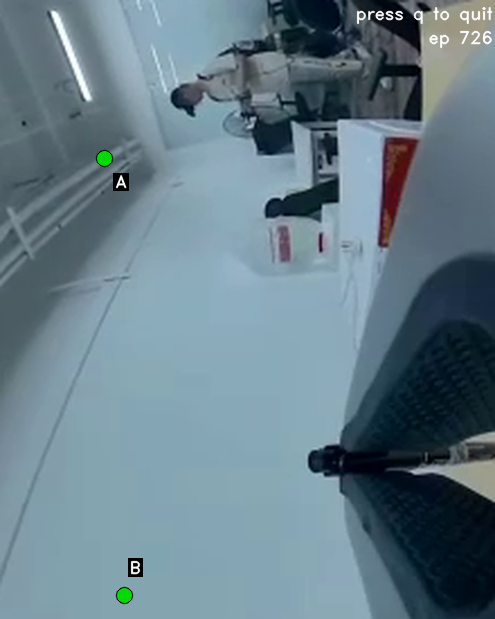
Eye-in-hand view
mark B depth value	0.66 metres
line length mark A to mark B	4.14 metres
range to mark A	3.76 metres
